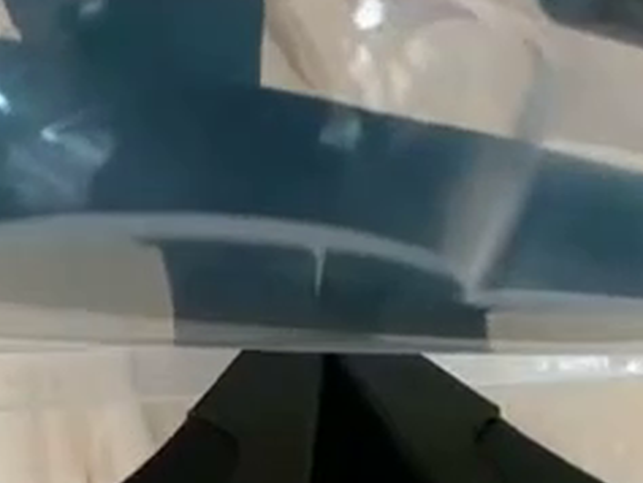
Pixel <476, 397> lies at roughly 8 centimeters from the camera.
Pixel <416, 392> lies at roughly 8 centimeters from the camera.
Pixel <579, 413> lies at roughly 19 centimeters from the camera.
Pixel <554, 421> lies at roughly 19 centimeters from the camera.
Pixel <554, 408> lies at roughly 19 centimeters from the camera.
